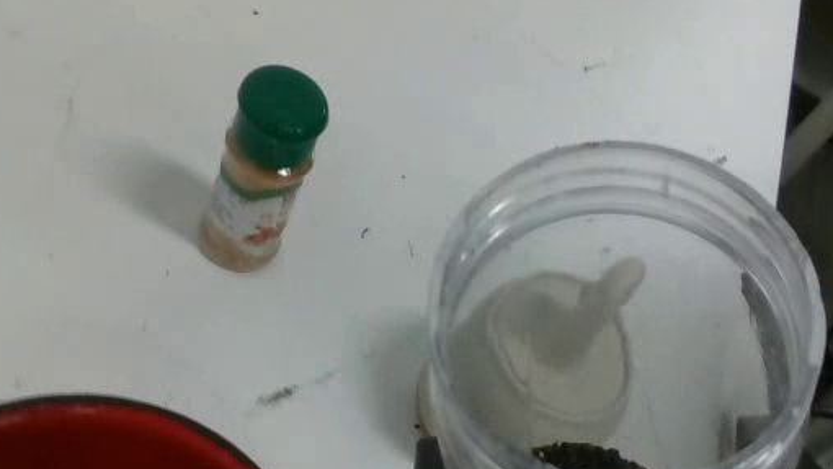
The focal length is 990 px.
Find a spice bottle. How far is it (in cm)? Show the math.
Pixel: (285, 113)
Opposite edges: (222, 158), (301, 180)
Apparent span = √((301 - 222)² + (180 - 158)²) = 82 px
True span ≈ 3.3 cm
Depth = focal length · true span / apparent span = 990 · 3.3 / 82 = 39.8 cm
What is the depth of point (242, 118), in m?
0.384
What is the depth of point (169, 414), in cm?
35.2
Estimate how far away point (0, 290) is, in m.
0.413
